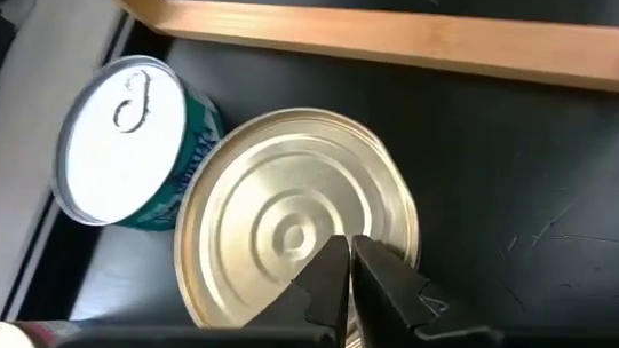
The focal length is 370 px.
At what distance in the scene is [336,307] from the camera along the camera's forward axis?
6.3 centimetres

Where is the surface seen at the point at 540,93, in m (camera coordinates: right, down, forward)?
(0.087, -0.030, 0.138)

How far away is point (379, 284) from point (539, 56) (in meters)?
0.114

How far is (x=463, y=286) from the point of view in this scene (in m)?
0.132

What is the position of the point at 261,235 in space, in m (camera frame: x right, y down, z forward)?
(-0.016, 0.020, 0.122)

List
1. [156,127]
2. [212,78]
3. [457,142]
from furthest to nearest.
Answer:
[212,78], [156,127], [457,142]

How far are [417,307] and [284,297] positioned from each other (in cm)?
2.4

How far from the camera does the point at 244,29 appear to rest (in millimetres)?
197

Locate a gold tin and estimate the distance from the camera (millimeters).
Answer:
[295, 232], 121 millimeters

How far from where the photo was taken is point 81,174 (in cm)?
18.2

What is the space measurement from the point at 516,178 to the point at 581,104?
1.37 inches

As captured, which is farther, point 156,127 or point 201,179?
point 156,127

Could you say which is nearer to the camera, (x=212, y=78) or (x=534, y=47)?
(x=534, y=47)

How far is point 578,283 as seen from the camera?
119 mm

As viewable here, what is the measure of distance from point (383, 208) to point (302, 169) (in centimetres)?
2.9

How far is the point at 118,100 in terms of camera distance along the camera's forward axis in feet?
0.607

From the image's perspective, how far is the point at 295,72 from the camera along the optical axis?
0.184 m

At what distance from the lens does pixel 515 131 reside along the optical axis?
0.138 m

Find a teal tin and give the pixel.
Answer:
[129,142]
